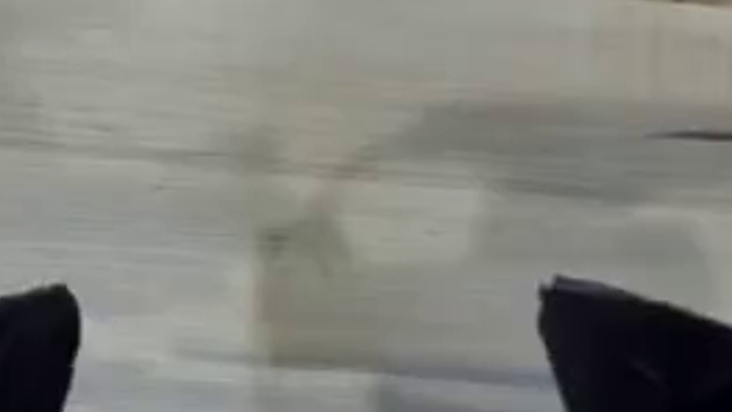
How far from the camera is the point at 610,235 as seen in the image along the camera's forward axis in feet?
1.536

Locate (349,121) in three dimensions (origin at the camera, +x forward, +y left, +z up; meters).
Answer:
(0.464, 0.008, 0.039)

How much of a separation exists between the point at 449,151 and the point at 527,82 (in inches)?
1.84

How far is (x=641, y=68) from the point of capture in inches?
18.39

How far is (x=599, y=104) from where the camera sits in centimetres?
46.7

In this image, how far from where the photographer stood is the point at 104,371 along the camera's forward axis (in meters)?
0.464

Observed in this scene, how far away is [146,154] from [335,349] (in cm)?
12.5

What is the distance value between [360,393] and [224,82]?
0.512 feet

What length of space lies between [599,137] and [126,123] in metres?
0.215

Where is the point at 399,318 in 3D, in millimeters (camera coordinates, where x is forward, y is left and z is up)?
(467, -15, -52)

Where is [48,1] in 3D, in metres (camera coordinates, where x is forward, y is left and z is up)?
(0.460, 0.145, 0.094)

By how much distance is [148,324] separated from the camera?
46.4 centimetres

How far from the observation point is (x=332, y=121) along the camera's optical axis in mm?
464

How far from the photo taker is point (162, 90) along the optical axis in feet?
1.515

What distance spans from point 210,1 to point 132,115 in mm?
63

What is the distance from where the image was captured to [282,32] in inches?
18.21

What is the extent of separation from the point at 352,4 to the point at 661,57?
140 mm

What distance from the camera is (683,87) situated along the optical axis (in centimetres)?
46.8
